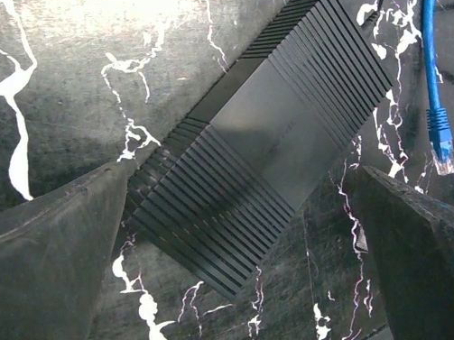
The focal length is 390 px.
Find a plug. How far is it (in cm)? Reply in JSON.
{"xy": [440, 133], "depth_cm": 25.0}
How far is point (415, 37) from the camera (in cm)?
25.3
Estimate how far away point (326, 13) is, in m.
0.182
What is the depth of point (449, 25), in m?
0.269
